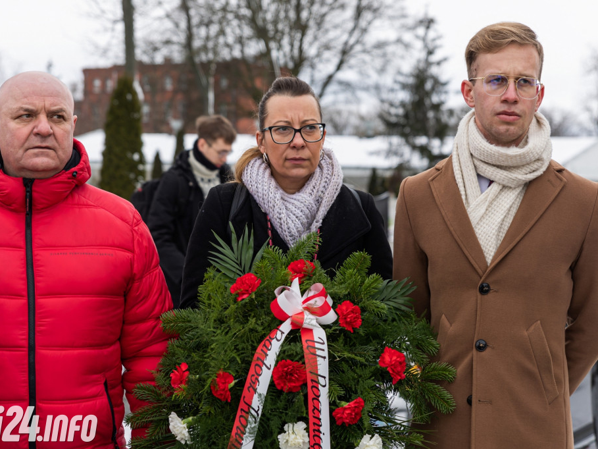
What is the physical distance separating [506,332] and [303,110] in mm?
1131

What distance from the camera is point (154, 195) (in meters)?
4.92

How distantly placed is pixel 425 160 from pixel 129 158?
15.5 m

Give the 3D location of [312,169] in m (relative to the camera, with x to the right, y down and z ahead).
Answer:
(0.05, -0.22, 2.44)

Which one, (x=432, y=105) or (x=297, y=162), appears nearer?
(x=297, y=162)

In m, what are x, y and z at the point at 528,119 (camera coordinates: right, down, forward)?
(0.83, -0.38, 2.18)

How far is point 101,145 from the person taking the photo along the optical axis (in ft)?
87.3

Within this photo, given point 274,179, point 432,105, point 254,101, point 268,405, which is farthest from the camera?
point 432,105

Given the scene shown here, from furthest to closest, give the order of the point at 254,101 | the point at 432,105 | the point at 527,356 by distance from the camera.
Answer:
the point at 432,105 → the point at 254,101 → the point at 527,356

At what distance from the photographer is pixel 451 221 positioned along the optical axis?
7.27ft

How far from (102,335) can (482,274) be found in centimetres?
135

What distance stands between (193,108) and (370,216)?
97.4 feet

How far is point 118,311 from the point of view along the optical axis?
2162 mm

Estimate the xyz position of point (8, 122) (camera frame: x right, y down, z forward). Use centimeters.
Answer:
(-98, -35, 205)

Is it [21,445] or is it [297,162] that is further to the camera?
[297,162]

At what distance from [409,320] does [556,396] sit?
1.91ft

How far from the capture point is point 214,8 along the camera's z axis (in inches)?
799

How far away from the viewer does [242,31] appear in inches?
825

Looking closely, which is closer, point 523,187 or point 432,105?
point 523,187

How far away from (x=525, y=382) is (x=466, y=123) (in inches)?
38.7

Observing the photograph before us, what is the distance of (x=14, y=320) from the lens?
199 centimetres

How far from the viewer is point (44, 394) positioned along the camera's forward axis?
2013 millimetres

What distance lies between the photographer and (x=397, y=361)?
1861 mm
